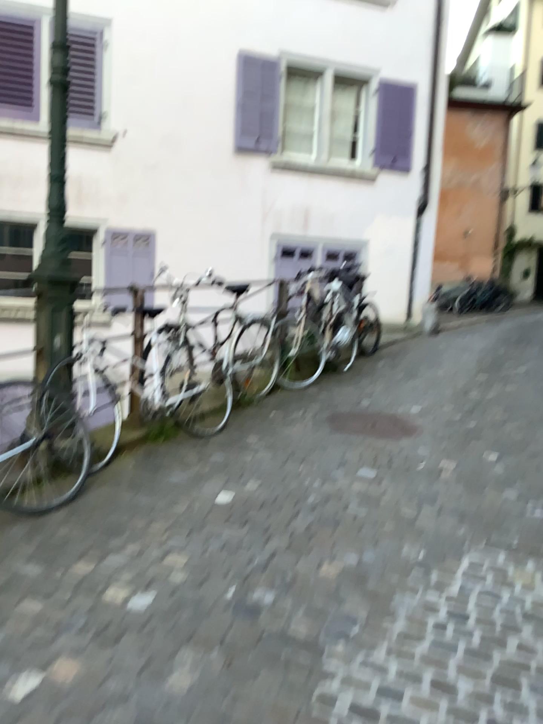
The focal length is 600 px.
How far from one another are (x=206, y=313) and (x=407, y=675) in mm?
2978

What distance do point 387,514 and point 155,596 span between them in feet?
4.14

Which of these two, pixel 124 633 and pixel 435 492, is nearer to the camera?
pixel 124 633

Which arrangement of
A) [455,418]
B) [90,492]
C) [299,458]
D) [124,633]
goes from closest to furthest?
[124,633], [90,492], [299,458], [455,418]

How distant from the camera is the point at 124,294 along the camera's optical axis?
12.8 feet

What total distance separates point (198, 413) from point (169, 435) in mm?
478

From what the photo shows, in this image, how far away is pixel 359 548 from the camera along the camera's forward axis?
2.60 meters

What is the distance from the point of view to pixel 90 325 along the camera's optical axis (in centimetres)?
336

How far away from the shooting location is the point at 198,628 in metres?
2.01

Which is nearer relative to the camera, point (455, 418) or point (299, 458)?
point (299, 458)

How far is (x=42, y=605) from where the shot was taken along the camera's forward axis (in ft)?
6.88

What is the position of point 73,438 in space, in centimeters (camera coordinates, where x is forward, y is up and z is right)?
(327, -46, -108)

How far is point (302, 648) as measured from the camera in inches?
75.9

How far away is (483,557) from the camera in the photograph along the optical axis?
8.45ft

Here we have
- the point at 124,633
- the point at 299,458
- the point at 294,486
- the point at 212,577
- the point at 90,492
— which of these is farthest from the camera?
the point at 299,458

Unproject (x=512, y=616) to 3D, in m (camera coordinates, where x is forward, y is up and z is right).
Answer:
(2.15, -0.95, 0.87)

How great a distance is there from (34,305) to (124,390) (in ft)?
2.48

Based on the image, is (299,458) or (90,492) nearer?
(90,492)

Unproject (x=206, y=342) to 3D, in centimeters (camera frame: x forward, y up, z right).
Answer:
(425, 8, -46)

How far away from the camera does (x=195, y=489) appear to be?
3.11 m

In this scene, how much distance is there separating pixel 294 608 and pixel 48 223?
2.39 meters

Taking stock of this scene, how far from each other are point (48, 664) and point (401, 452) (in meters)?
2.54

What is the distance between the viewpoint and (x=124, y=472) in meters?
3.28
